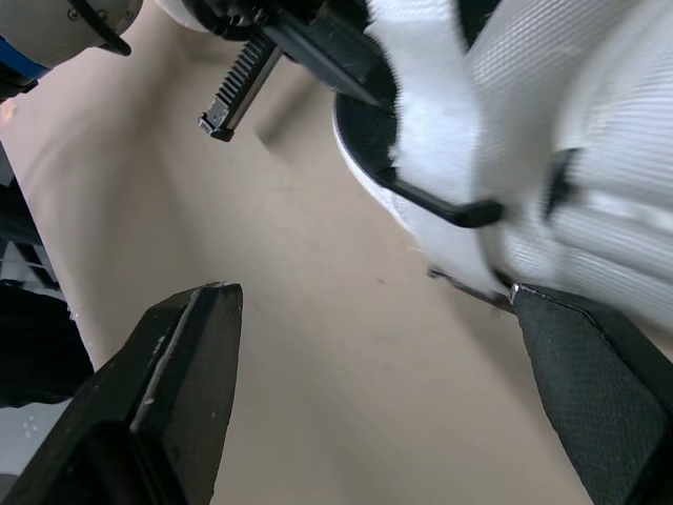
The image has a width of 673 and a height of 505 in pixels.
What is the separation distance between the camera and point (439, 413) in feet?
0.472

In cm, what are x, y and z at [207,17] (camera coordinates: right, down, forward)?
(-4.6, -8.4, 14.4)

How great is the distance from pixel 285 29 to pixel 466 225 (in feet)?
0.286

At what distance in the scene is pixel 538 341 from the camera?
0.293ft

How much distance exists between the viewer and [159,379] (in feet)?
0.203

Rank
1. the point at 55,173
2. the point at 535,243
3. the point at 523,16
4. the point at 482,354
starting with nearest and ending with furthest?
1. the point at 523,16
2. the point at 535,243
3. the point at 482,354
4. the point at 55,173

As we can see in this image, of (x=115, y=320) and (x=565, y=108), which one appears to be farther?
(x=115, y=320)

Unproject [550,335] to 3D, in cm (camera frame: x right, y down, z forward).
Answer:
(4.4, 1.7, 8.4)

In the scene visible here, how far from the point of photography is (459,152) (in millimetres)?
84

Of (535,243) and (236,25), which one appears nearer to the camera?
(535,243)

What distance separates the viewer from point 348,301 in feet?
0.556

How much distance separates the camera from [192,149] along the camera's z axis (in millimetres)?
231

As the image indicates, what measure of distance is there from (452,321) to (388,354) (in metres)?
0.028

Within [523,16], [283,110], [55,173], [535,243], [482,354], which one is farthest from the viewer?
[55,173]

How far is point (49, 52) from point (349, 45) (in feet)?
0.470

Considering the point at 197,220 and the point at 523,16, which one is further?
the point at 197,220

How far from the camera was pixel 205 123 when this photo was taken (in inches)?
6.63

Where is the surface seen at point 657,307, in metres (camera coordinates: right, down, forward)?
(0.063, 0.011, 0.080)

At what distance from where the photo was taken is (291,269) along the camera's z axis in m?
0.186

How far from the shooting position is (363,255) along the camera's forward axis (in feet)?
0.558

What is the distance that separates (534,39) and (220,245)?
0.171 meters

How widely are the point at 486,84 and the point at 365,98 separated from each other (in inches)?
1.90
